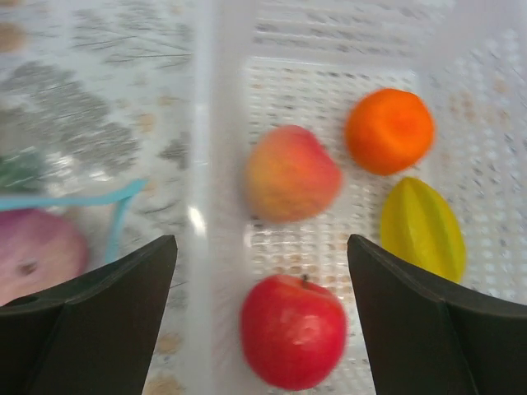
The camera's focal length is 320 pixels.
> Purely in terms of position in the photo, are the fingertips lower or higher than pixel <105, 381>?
The fingertips are higher in the photo.
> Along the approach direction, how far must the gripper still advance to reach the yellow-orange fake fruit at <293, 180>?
About 0.078 metres.
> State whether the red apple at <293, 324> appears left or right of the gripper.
It's right for the red apple at <293, 324>.
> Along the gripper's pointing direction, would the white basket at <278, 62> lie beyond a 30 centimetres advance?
No.
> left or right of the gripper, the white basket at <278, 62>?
The answer is right.
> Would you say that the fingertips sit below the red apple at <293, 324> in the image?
No.
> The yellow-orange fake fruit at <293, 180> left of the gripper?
No.
